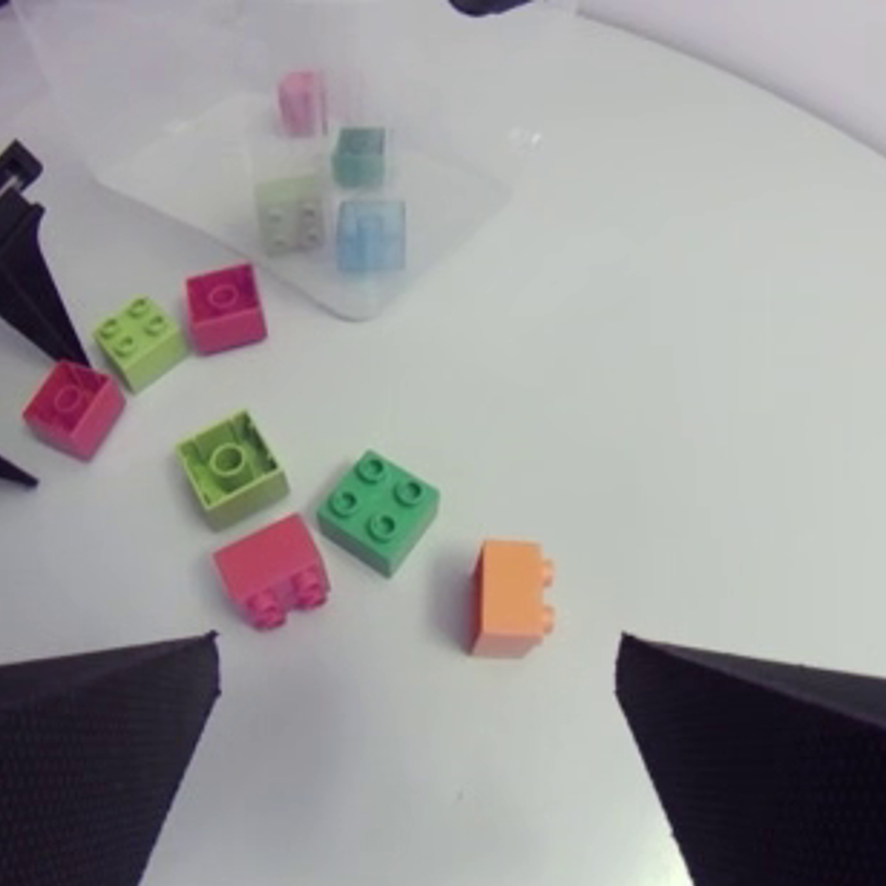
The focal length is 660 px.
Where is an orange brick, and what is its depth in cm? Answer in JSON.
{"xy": [510, 599], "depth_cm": 20.0}
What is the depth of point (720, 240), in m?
0.336
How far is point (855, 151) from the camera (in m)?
0.423
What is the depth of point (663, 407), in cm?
27.6
